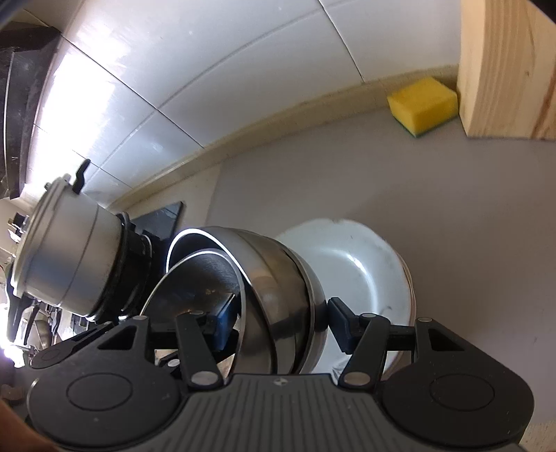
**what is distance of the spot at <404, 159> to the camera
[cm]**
26.5 centimeters

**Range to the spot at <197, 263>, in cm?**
15.2 centimeters

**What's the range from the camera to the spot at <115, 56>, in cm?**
26.2 centimeters

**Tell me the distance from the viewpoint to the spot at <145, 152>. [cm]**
49.3 centimeters

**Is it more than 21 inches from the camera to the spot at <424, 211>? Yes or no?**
No

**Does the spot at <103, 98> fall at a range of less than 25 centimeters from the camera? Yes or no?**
No

